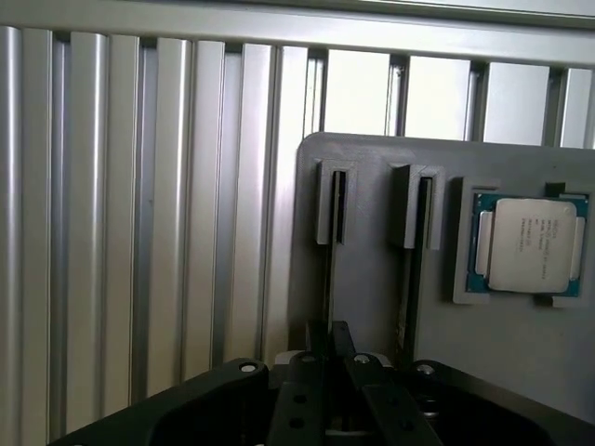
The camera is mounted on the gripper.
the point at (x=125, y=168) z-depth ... 175 millimeters
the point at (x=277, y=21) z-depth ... 172 millimeters
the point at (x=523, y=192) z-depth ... 175 millimeters
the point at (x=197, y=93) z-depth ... 174 millimeters
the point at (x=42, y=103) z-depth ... 171 millimeters
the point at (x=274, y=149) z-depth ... 177 millimeters
